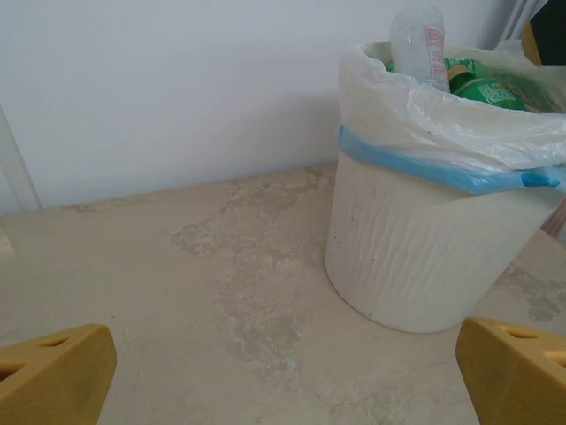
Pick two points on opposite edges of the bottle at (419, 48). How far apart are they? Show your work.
Actual size ≈ 5.0 cm
Edge pixels: (391, 51), (442, 47)
Apparent size = √((442 - 391)² + (51 - 47)²) = 51 px
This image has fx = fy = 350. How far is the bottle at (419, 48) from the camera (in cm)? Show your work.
Depth = focal length · actual size / apparent size = 350 · 5.0 / 51 = 34.3 cm
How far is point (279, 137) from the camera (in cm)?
71.3
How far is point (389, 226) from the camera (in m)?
0.359
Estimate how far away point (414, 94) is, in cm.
27.6
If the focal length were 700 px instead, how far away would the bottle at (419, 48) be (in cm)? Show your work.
Depth = focal length · actual size / apparent size = 700 · 5.0 / 51 = 68.6 cm
